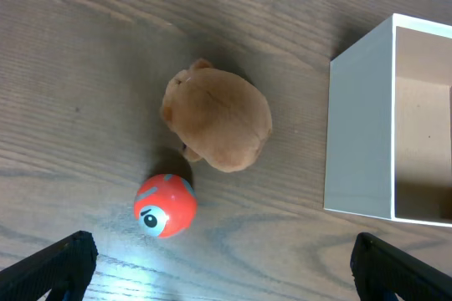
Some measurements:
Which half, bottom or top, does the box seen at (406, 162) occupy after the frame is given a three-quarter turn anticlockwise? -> Bottom.
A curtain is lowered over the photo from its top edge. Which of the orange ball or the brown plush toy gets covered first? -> The brown plush toy.
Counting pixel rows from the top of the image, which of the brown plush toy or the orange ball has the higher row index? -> The orange ball.
